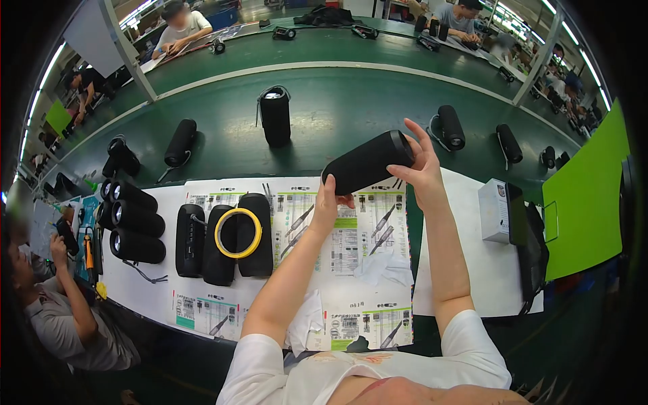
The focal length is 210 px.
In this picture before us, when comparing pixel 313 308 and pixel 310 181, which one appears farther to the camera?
pixel 310 181

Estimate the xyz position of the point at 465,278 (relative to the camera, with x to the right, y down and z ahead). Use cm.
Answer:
(26.9, 13.1, 29.5)

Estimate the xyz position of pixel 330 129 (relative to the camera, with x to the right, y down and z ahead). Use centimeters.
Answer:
(2.7, -21.2, 54.1)

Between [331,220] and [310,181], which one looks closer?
[331,220]

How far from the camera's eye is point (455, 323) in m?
0.24

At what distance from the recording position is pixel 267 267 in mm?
361

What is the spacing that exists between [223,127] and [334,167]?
426 mm

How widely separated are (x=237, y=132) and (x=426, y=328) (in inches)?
27.42

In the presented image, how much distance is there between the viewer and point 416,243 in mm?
409

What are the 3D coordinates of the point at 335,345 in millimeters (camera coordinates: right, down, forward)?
(30, 269, 335)

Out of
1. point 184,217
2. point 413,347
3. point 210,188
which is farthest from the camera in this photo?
point 210,188

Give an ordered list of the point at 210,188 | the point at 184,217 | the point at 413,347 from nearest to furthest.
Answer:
1. the point at 413,347
2. the point at 184,217
3. the point at 210,188

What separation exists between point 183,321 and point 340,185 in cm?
45.9

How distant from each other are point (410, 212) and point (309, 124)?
1.166 ft

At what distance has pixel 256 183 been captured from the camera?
1.504 feet

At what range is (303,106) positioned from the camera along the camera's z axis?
1.918 ft

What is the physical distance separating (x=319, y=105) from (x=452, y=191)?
1.497 feet

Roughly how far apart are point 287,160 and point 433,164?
34.6 centimetres

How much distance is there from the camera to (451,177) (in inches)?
18.50

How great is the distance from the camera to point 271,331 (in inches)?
11.51

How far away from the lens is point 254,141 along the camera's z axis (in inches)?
20.61

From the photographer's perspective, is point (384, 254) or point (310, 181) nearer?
point (384, 254)

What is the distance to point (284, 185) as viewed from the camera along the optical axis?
0.46 m
